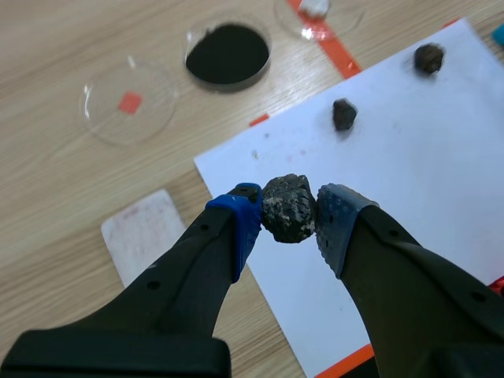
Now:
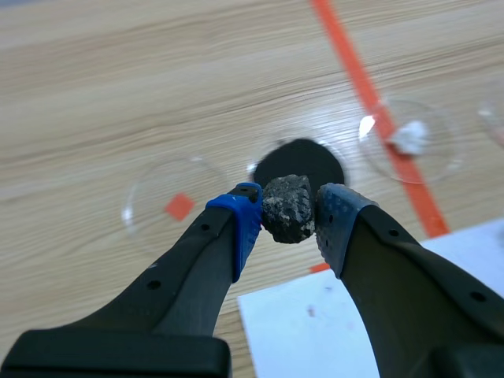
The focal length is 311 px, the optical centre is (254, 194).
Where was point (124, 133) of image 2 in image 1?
[66, 55]
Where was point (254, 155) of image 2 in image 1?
[185, 47]
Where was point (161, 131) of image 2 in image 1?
[99, 46]
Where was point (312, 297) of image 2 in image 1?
[254, 144]
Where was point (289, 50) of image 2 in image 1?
out of view
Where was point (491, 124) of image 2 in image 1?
out of view
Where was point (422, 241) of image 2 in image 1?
[339, 82]
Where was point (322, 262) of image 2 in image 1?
[258, 117]
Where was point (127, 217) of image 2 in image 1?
[87, 121]
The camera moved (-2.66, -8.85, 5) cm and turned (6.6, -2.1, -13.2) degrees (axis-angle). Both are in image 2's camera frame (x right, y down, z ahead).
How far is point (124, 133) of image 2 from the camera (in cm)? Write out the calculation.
In image 1: (66, 55)
Lens distortion: small
With the camera's turn undone = (66, 55) rotated by (-6.6, 2.1, 13.2) degrees = (120, 63)
Disparity in y = 63 - 133 = -70 px
Pixels from centre = 63 - 194 = -131 px
Depth = (focal length · move down - pixels from centre · move ahead) / disparity = (311 · (-8.85) - (-131) · 5) / (-70) = (-2752.35 - (-655)) / (-70) = -2097.35 / (-70) = 30.0 cm
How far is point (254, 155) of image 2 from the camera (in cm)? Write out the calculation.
In image 1: (185, 47)
Lens distortion: small
With the camera's turn undone = (185, 47) rotated by (-6.6, 2.1, 13.2) degrees = (229, 79)
Disparity in y = 79 - 155 = -76 px
Pixels from centre = 79 - 194 = -115 px
Depth = (focal length · move down - pixels from centre · move ahead) / disparity = (311 · (-8.85) - (-115) · 5) / (-76) = (-2752.35 - (-575)) / (-76) = -2177.35 / (-76) = 28.6 cm
